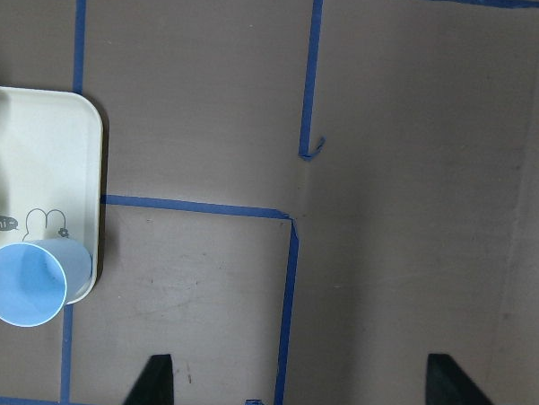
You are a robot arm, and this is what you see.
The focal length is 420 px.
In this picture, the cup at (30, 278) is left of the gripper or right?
left

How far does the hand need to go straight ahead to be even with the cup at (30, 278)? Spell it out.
ten inches

